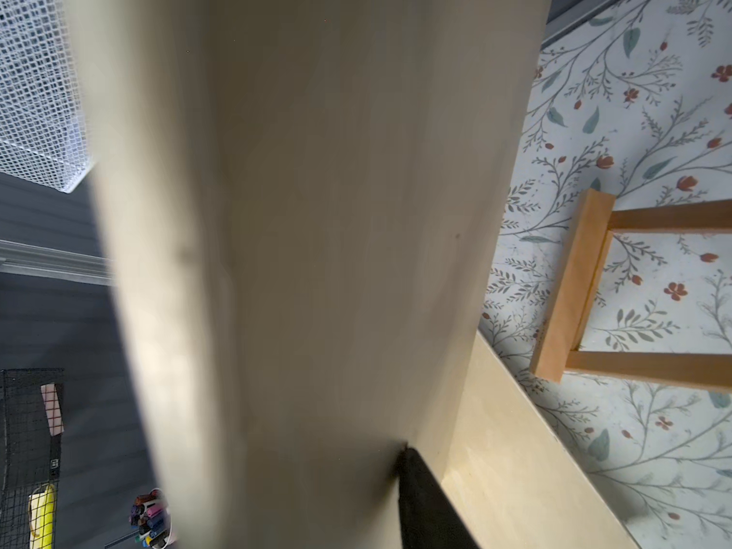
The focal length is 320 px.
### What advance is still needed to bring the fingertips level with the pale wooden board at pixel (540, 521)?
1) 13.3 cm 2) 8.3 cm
1)

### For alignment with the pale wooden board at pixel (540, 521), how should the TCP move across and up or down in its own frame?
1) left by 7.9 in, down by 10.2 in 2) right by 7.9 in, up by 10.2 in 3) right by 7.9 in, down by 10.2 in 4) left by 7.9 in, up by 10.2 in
3)

